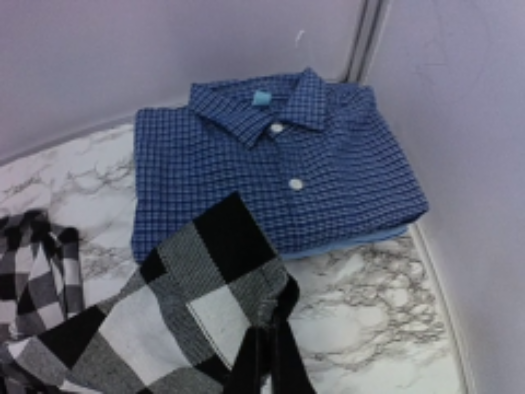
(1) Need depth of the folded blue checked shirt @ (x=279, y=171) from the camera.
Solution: 273 millimeters.
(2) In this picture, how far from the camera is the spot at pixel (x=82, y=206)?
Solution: 354 millimeters.
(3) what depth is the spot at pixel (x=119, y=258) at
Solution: 319 millimeters.
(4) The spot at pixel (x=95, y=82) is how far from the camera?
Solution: 369 millimeters.
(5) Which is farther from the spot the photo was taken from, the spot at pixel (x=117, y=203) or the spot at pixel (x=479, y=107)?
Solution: The spot at pixel (x=117, y=203).
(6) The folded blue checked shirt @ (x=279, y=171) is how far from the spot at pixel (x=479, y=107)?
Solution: 240 millimeters.
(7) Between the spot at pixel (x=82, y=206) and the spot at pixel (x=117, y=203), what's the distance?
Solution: 59 millimeters.
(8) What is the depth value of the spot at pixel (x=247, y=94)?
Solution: 327 millimeters.
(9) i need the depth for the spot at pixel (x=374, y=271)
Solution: 306 millimeters.
